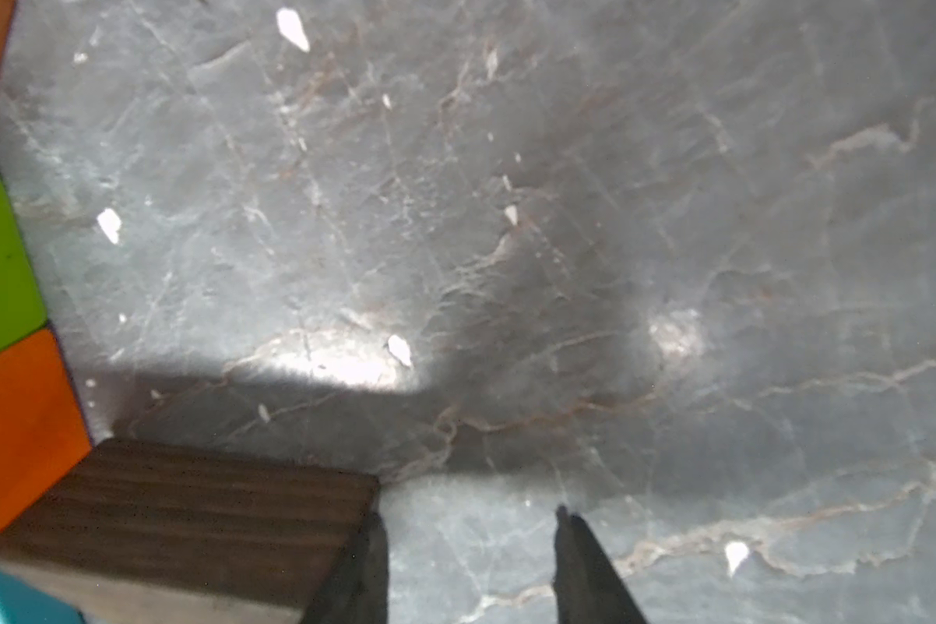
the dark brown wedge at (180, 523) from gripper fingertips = 5.5 cm
